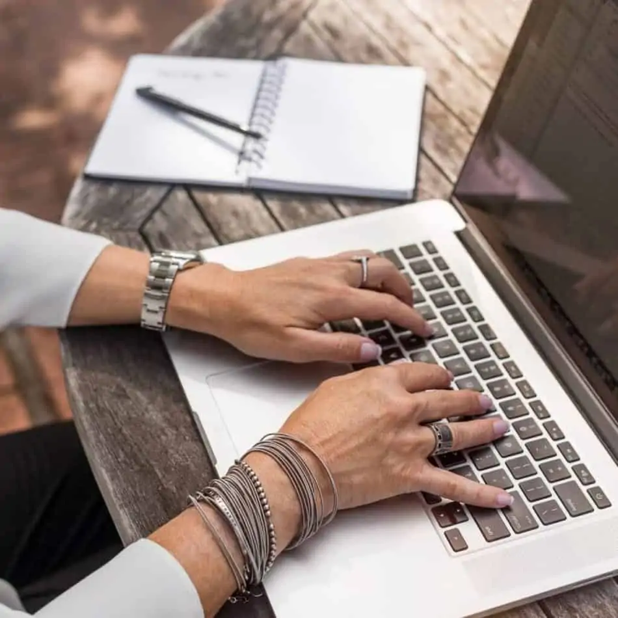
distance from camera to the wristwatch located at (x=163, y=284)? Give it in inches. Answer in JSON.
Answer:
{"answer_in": 37.9}
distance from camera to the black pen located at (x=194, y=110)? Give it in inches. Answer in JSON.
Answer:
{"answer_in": 43.0}
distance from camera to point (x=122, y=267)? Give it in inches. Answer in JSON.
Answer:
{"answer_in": 38.1}
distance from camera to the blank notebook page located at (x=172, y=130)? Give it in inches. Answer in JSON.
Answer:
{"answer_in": 42.9}
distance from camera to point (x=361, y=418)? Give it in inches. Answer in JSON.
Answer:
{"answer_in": 34.8}
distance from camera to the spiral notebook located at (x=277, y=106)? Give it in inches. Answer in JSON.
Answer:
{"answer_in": 44.0}
